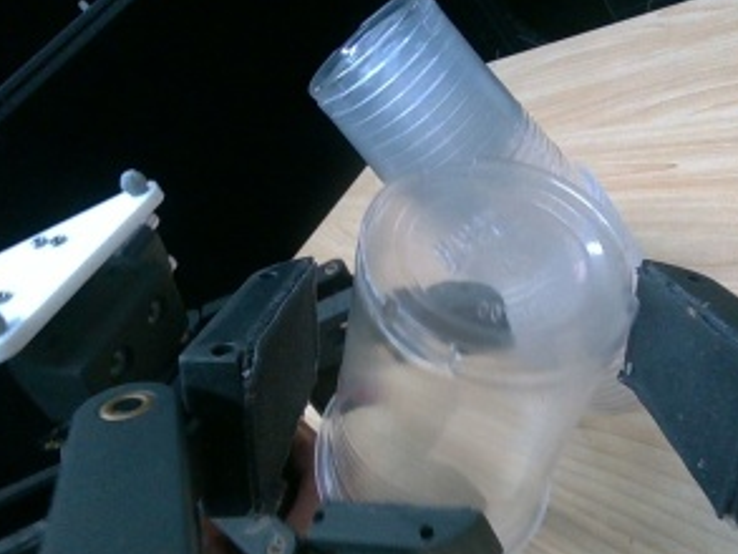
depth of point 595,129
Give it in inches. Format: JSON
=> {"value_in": 15.3}
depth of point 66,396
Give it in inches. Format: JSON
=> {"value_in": 5.7}
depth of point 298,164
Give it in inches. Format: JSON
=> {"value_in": 48.8}
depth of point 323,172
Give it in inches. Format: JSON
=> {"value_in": 50.3}
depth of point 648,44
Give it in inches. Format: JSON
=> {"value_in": 16.3}
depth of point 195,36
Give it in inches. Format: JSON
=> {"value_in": 43.1}
